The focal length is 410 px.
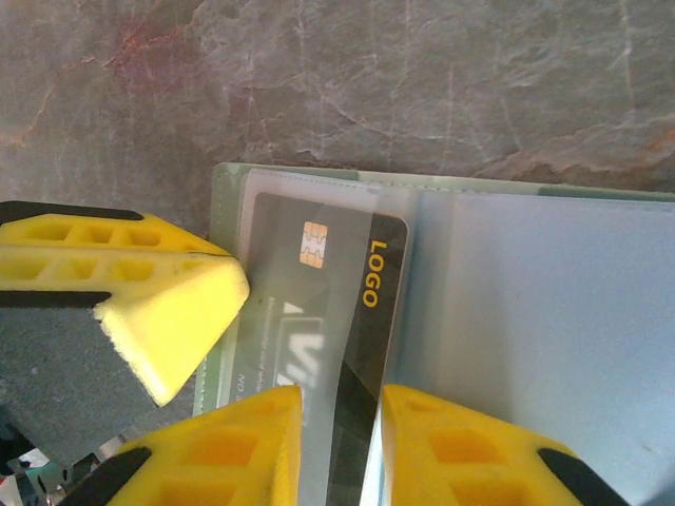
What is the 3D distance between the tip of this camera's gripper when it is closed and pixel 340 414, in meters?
0.013

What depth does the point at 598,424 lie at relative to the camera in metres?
0.071

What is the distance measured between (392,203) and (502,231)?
0.025 metres

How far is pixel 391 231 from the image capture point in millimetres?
94

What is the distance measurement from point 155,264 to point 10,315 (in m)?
0.032

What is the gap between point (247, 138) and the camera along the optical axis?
132mm

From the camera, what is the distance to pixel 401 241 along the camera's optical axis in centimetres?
9.3

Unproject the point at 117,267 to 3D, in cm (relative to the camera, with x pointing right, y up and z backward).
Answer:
(-5.7, -0.5, -10.5)

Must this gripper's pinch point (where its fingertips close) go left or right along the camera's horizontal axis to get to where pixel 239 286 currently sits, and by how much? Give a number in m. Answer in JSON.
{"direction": "left", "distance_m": 0.030}

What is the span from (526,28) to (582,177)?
31 mm

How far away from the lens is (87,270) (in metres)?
0.103

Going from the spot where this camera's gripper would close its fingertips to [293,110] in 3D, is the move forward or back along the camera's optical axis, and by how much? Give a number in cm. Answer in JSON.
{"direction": "forward", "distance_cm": 2.6}

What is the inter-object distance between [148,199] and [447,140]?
0.439 feet

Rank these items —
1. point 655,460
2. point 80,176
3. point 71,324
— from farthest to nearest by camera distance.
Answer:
point 80,176
point 71,324
point 655,460

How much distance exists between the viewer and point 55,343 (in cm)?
9.1

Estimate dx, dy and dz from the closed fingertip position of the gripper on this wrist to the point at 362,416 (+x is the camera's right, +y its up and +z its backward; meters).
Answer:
(0.005, -0.006, -0.007)

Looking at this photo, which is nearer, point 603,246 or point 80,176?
point 603,246

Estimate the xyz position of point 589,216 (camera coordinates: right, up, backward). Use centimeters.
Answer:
(4.3, 0.6, -7.2)

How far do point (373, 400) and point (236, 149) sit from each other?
8.9cm

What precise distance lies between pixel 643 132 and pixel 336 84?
70 mm

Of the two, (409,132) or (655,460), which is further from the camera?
(409,132)

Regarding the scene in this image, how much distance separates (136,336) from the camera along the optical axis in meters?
0.095

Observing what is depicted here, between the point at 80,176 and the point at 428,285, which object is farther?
the point at 80,176

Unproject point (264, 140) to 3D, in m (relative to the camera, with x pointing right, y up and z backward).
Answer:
(-0.024, 0.034, -0.128)

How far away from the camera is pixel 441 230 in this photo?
8.8cm

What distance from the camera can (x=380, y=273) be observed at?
3.77 inches

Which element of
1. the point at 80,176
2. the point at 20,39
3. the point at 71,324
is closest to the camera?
the point at 71,324
